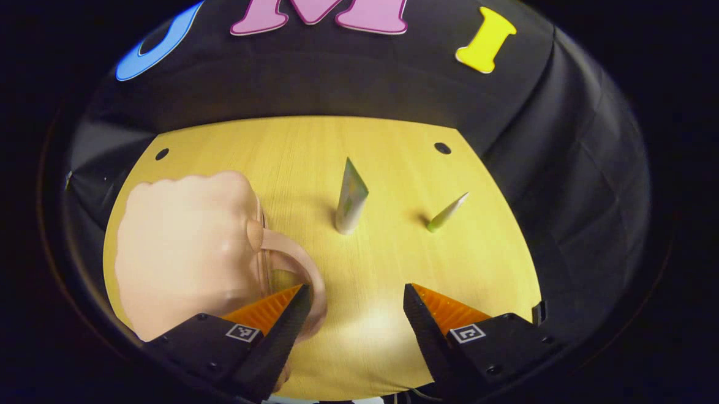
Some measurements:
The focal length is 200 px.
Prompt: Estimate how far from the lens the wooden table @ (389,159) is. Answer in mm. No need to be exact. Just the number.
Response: 436

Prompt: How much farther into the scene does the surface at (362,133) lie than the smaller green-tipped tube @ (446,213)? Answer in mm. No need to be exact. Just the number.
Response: 168

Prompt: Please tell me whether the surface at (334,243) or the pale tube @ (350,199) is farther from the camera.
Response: surface at (334,243)

